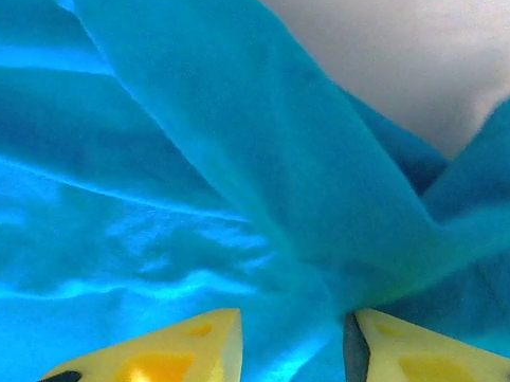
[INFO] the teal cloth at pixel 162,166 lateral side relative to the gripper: left
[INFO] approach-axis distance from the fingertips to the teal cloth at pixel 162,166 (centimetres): 5.3
